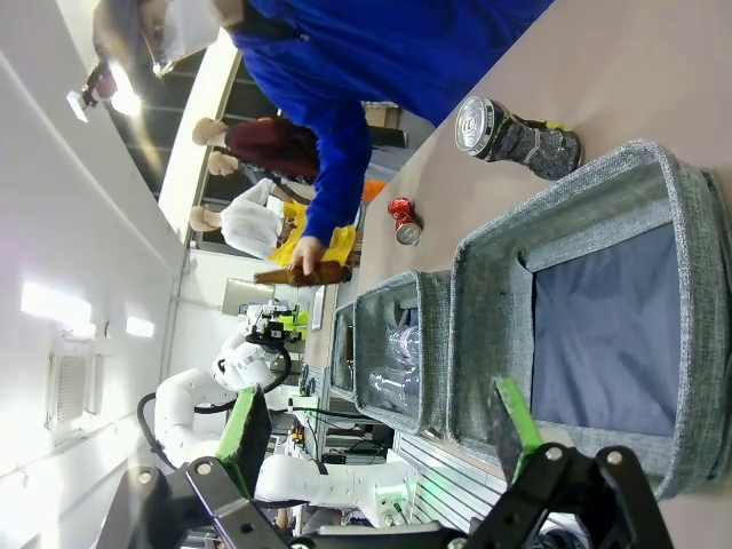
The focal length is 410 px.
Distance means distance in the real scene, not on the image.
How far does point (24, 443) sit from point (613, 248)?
2769mm

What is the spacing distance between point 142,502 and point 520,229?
15.09 inches

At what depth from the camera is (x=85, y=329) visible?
2.617m

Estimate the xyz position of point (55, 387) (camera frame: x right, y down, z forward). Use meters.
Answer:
(-2.006, 0.670, 2.086)

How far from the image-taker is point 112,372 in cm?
314.7

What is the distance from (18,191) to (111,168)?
1245 mm

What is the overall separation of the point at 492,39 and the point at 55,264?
2.710m

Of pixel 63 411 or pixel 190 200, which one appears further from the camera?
pixel 190 200

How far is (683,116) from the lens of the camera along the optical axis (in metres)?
0.247

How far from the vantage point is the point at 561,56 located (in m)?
0.411

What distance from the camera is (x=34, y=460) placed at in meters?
1.776

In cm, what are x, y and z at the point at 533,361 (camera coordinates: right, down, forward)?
(17.6, 8.4, 41.2)

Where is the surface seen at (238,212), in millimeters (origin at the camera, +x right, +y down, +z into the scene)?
(-839, -460, 2593)

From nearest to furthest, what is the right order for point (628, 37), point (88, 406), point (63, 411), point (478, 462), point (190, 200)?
point (628, 37) < point (478, 462) < point (63, 411) < point (88, 406) < point (190, 200)

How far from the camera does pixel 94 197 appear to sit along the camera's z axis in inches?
102.35

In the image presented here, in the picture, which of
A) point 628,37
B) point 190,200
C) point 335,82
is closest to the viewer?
point 628,37

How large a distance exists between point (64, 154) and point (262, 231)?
145.3 centimetres

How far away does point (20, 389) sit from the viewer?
5.615 feet

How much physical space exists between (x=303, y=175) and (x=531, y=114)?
1.870 metres

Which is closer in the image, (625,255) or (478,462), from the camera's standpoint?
(625,255)

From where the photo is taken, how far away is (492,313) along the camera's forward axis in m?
0.454

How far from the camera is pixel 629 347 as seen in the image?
288mm

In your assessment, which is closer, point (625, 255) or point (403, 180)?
point (625, 255)
